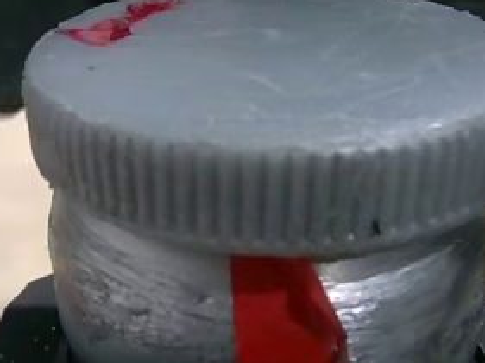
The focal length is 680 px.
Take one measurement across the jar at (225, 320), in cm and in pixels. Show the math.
Physical span ≈ 4.0 cm
Endpoints: (62, 320), (480, 320)
Apparent span = 480 - 62 = 418 px
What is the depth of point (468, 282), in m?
0.061
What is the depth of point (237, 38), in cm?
6.8
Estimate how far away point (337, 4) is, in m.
0.075
